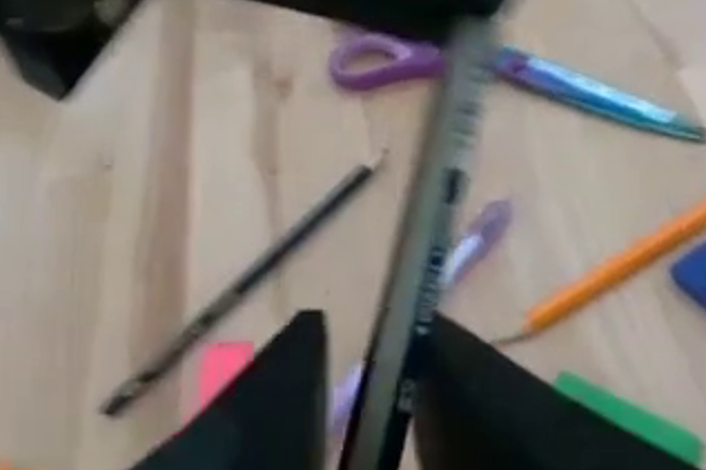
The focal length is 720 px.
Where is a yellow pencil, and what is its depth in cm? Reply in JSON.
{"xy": [624, 266], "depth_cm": 26.8}
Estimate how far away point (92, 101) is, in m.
0.435
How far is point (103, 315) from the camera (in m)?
0.331
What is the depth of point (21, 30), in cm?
15.6
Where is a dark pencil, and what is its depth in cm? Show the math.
Pixel: (134, 388)
Opposite edges: (106, 413), (381, 159)
Apparent size = sqrt((381 - 106)**2 + (413 - 159)**2) = 374 px
Physical size ~ 16.5 cm
Depth = focal length * physical size / apparent size = 720 * 16.5 / 374 = 31.8 cm
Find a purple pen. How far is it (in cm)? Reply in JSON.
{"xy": [491, 223], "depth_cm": 29.6}
